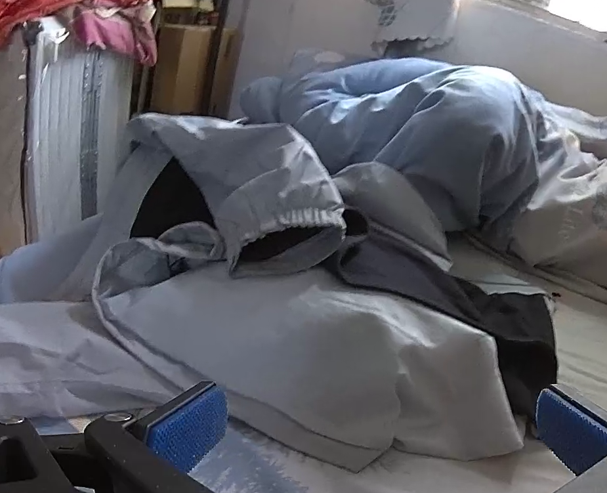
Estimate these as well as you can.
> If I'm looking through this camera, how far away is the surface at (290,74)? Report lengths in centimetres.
121.8
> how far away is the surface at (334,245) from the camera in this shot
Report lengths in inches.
19.2
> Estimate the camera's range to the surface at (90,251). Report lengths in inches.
23.4
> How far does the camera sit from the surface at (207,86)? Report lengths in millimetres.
1345
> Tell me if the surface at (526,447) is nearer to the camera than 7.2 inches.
Nope
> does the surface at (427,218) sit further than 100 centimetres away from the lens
Nope
